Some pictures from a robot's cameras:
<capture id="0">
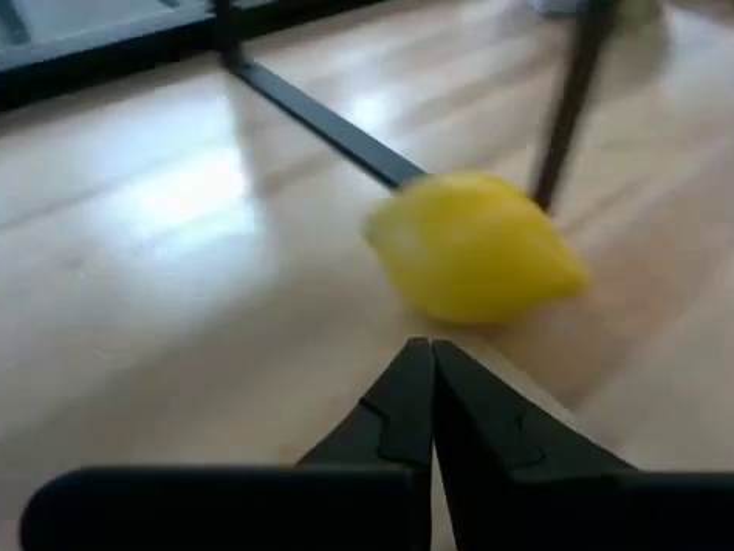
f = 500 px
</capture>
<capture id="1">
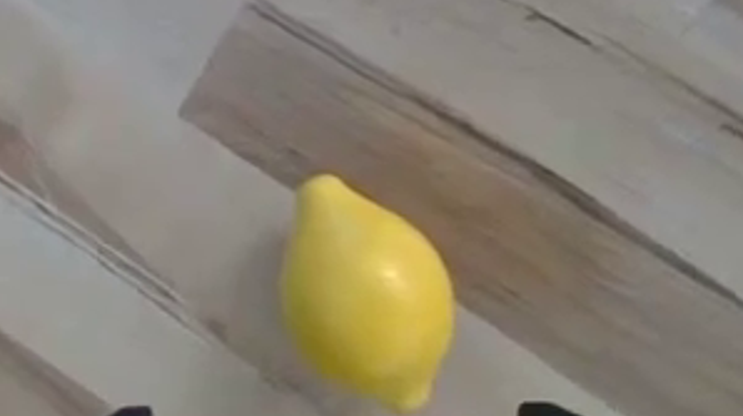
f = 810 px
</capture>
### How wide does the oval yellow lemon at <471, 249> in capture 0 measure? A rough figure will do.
4 centimeters

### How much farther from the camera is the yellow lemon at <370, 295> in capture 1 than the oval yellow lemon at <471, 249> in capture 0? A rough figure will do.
7 centimeters

